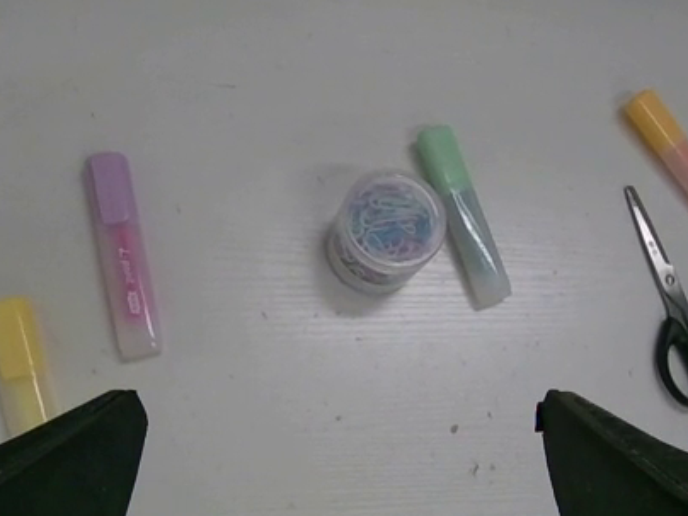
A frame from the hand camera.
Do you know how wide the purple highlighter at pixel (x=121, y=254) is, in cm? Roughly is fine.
2 centimeters
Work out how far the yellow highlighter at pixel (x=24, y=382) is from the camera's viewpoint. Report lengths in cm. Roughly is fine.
34 centimeters
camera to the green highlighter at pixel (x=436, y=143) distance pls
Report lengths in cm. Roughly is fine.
42 centimeters
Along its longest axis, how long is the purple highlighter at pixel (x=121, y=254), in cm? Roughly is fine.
12 centimeters
